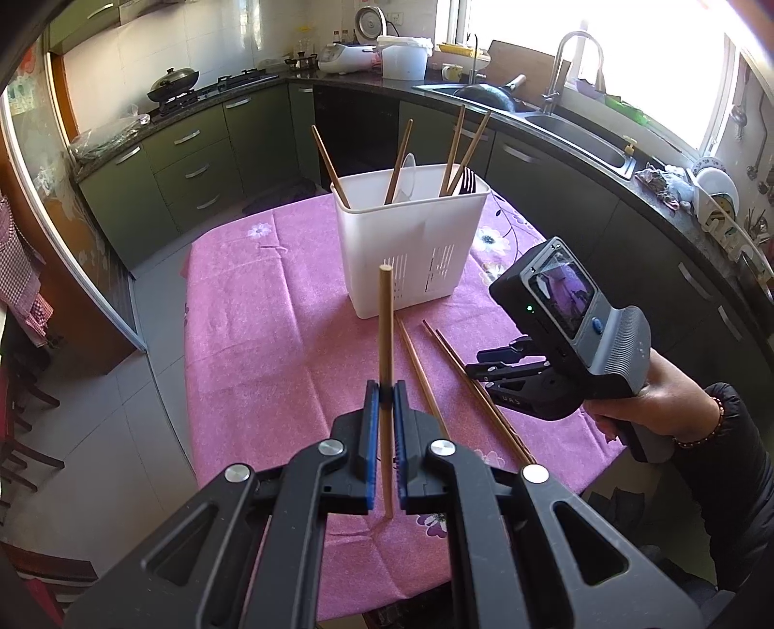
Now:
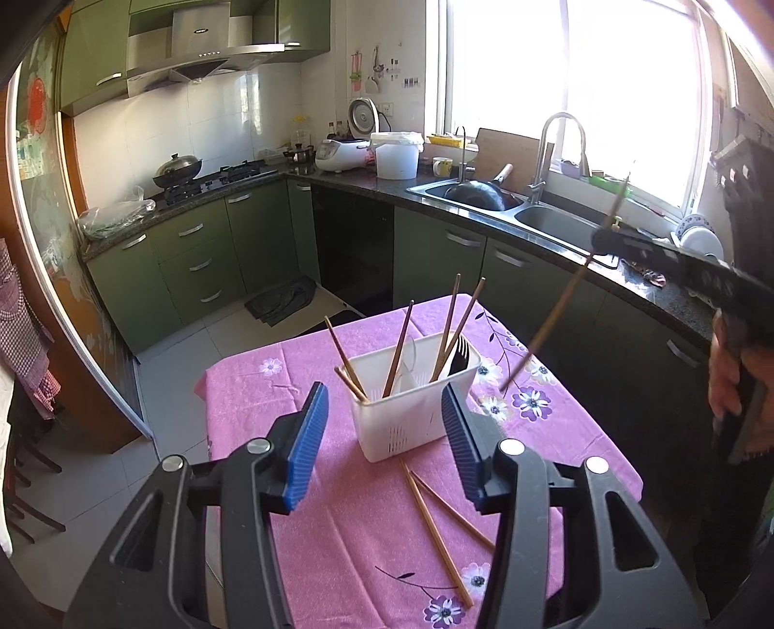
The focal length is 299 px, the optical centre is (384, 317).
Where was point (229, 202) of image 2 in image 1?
[227, 108]
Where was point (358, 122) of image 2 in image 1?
[365, 29]
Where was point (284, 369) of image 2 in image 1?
[273, 231]
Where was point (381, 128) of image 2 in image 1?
[389, 34]
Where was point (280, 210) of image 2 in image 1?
[280, 114]
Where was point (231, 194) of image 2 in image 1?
[229, 100]
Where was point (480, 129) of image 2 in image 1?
[493, 41]
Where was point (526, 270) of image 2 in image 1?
[534, 166]
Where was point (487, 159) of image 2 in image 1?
[499, 69]
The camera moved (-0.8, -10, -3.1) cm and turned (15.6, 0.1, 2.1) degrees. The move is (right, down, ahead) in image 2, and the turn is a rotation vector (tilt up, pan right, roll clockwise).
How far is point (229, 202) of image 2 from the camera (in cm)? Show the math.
Match in image 1: (227, 108)
Lens distortion: too large to triangulate
Estimated depth ≈ 139.4 cm
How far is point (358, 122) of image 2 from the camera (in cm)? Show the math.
Match in image 1: (365, 29)
Lens distortion: too large to triangulate
Estimated depth ≈ 142.8 cm
